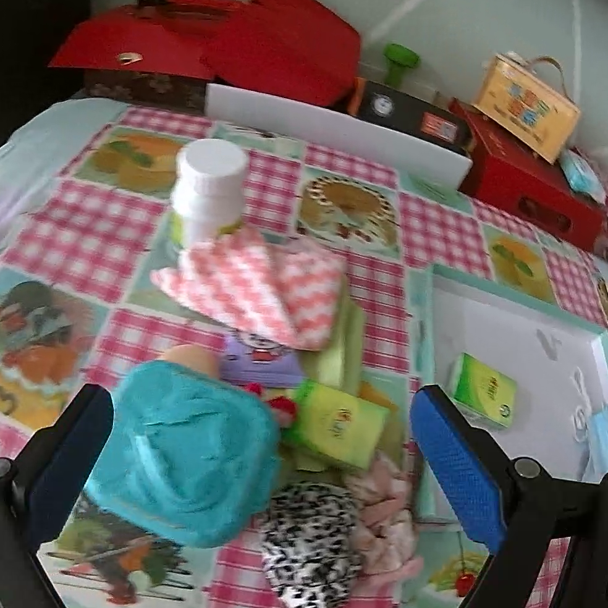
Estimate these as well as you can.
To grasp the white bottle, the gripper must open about 5.7cm.
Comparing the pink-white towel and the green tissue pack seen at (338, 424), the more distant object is the pink-white towel.
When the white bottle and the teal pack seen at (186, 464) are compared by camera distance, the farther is the white bottle.
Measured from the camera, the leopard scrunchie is 16.7cm away.
